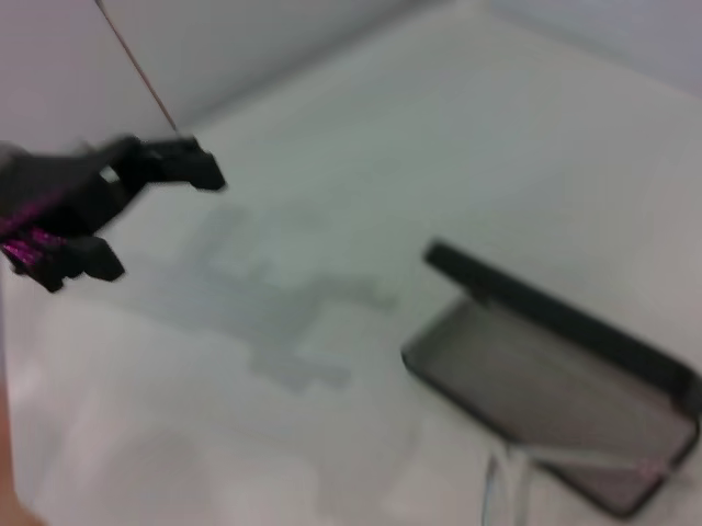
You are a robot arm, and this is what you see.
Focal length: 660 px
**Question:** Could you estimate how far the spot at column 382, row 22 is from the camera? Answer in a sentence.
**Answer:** Seen from the camera, the spot at column 382, row 22 lies at a depth of 81.6 centimeters.

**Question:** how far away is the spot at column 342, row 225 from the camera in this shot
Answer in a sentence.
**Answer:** The z-distance from the camera to the spot at column 342, row 225 is 56.0 centimeters.

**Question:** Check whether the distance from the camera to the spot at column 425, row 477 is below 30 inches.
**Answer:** yep

